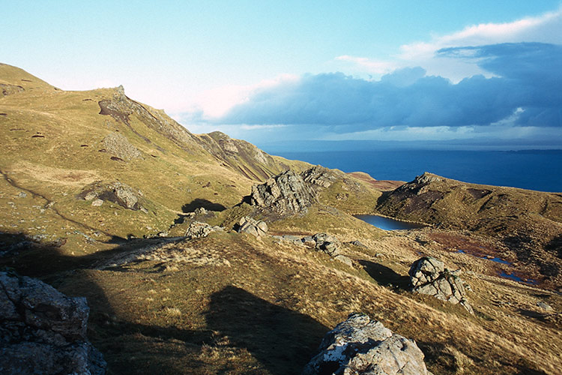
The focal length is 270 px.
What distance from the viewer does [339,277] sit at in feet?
108

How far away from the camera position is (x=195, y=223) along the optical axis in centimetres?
4275

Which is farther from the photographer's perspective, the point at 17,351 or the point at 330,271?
the point at 330,271

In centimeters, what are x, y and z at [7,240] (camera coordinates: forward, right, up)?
(3550, -3623, -701)

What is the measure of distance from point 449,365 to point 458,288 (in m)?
19.7

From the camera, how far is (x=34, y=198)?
51938 millimetres

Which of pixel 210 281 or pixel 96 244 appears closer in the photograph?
pixel 210 281

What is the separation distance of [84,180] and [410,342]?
77.0 metres

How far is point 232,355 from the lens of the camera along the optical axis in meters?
13.8

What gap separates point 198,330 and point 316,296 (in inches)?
502

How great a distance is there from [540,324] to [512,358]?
19505 mm

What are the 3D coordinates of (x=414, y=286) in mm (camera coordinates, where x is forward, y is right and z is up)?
(34031, 16915, -12531)

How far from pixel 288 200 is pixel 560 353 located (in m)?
60.0

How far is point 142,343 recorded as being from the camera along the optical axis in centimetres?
1377

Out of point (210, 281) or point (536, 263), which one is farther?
point (536, 263)

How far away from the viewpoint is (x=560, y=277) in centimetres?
5997

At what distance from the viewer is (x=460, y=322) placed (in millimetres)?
27938

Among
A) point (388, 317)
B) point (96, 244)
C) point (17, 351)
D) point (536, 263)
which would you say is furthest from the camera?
point (536, 263)

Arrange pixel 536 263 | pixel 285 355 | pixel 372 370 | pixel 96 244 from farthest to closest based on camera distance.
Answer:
1. pixel 536 263
2. pixel 96 244
3. pixel 285 355
4. pixel 372 370

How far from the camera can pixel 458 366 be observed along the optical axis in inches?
679

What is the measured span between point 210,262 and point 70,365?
2158 cm

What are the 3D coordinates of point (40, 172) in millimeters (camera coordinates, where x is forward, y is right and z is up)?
(66750, -60093, 3832)

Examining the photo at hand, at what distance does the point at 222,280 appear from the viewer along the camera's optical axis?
1033 inches
